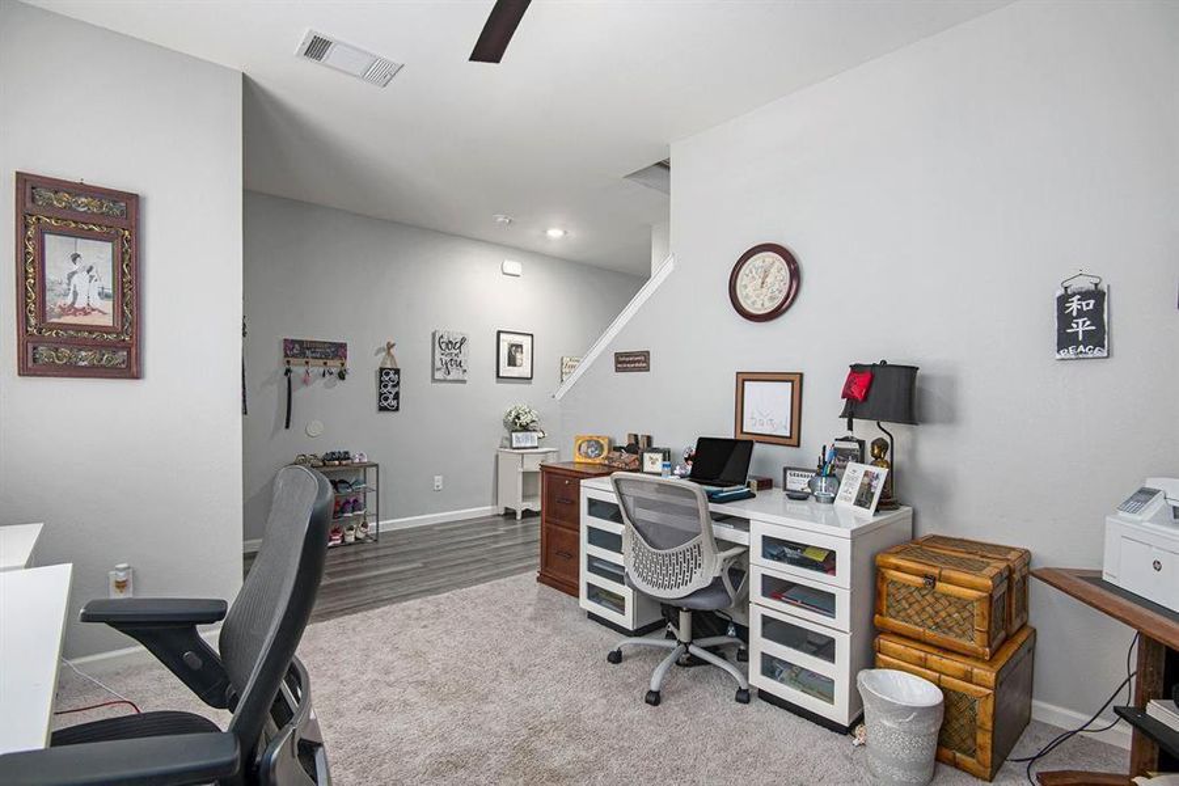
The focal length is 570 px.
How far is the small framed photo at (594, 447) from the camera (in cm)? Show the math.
Edges: (572, 449), (610, 449)
True size ≈ 25.5 cm
Size in the image = 610 - 572 = 38 px
Distance = focal length · true size / size in the image = 570 · 25.5 / 38 = 382.5 cm
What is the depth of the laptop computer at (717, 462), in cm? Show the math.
Edges: (691, 459), (751, 459)
True size ≈ 31.2 cm
Size in the image = 751 - 691 = 60 px
Distance = focal length · true size / size in the image = 570 · 31.2 / 60 = 296.4 cm
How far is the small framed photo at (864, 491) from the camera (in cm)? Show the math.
Edges: (869, 464), (854, 511)
True size ≈ 20.8 cm
Size in the image = √((869 - 854)² + (511 - 464)²) = 49 px
Distance = focal length · true size / size in the image = 570 · 20.8 / 49 = 242.0 cm
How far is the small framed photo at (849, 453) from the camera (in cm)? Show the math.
Edges: (840, 436), (840, 478)
True size ≈ 19.3 cm
Size in the image = 478 - 436 = 42 px
Distance = focal length · true size / size in the image = 570 · 19.3 / 42 = 261.9 cm
